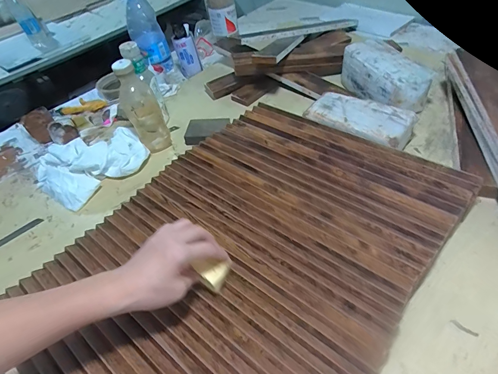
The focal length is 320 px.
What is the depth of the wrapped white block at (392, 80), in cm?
76.0
